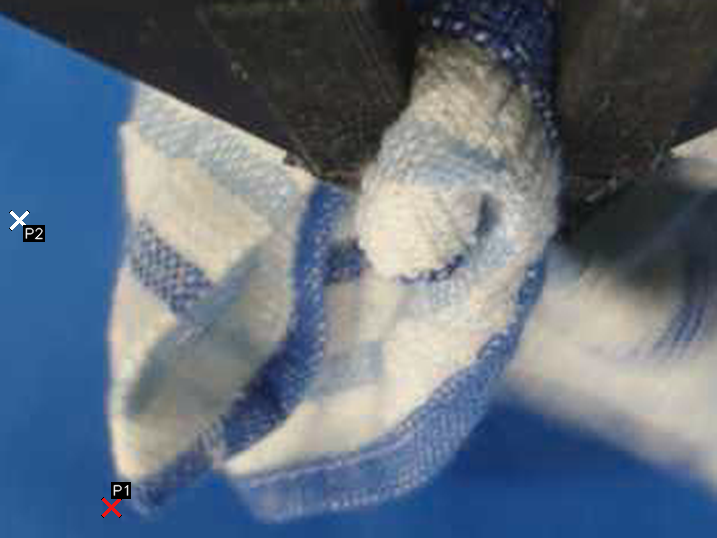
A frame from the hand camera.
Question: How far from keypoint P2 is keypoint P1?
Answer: Roughly 2.0 in.

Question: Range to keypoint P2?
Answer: Roughly 9.6 in.

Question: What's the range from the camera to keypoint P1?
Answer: Roughly 10.1 in.

